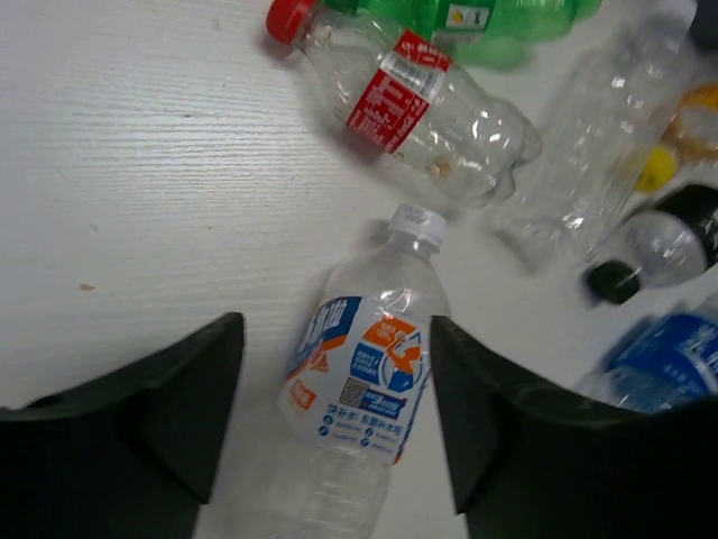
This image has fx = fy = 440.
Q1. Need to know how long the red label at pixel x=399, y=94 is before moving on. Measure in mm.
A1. approximately 58 mm

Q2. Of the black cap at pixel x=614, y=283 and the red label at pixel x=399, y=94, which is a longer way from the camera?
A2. the black cap

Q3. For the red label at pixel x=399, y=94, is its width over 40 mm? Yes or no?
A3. no

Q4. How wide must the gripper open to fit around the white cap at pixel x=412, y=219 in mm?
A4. approximately 15 mm

